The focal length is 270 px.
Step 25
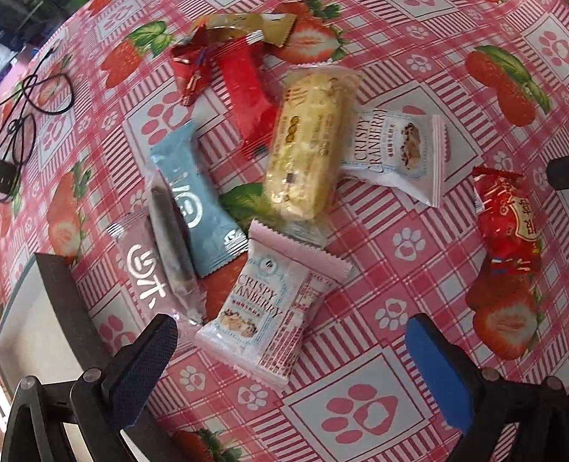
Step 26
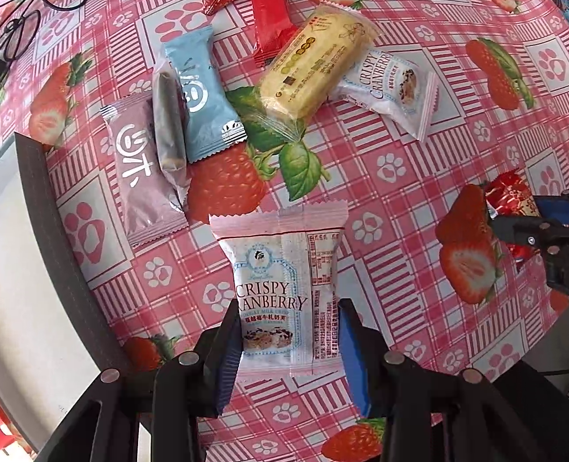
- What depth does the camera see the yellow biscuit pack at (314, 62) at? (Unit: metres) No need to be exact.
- roughly 0.15 m
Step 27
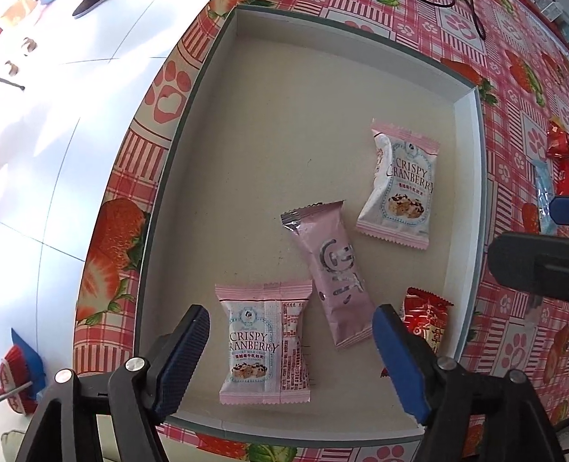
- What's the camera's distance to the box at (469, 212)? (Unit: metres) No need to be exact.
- roughly 0.17 m
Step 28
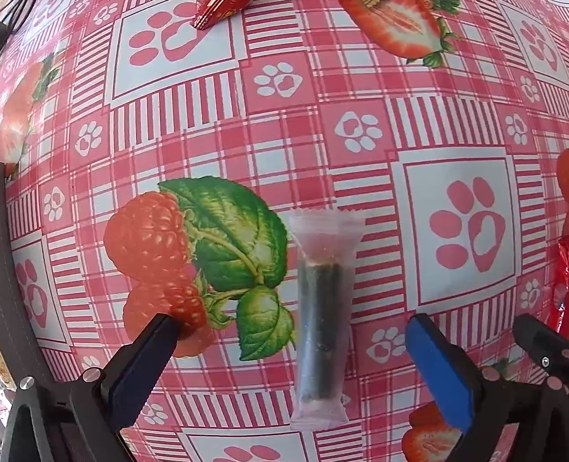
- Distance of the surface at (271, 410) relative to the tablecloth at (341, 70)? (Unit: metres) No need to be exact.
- roughly 0.16 m
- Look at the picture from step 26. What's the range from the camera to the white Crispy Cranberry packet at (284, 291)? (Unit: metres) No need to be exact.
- roughly 0.11 m
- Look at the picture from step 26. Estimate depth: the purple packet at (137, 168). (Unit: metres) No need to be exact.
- roughly 0.15 m
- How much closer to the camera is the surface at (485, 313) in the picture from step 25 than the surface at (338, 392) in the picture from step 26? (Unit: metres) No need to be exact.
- 0.03 m
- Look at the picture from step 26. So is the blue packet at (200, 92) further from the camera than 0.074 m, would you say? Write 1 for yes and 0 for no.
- 1
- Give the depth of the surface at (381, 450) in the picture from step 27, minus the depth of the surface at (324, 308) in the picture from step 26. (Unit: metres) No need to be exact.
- 0.06 m
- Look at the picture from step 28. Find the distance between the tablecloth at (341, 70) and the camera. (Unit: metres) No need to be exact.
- roughly 0.10 m
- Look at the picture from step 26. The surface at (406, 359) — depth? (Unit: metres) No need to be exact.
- roughly 0.07 m
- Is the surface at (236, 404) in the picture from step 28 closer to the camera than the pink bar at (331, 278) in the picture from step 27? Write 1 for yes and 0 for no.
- 1
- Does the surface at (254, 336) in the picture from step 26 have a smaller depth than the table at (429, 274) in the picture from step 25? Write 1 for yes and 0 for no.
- 1
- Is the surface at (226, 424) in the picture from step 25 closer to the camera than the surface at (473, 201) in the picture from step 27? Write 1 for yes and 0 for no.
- 1
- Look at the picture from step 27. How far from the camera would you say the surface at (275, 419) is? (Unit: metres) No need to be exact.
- roughly 0.16 m
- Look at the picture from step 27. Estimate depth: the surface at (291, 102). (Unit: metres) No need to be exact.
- roughly 0.18 m
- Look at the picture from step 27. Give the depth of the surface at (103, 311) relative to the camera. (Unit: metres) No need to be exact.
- roughly 0.15 m
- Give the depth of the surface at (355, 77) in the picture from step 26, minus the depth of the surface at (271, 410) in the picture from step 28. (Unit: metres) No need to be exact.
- 0.04 m
